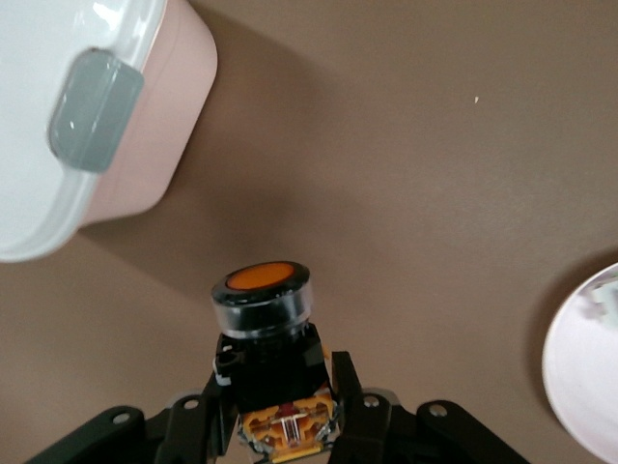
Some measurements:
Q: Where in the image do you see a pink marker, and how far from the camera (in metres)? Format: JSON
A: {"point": null, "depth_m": null}
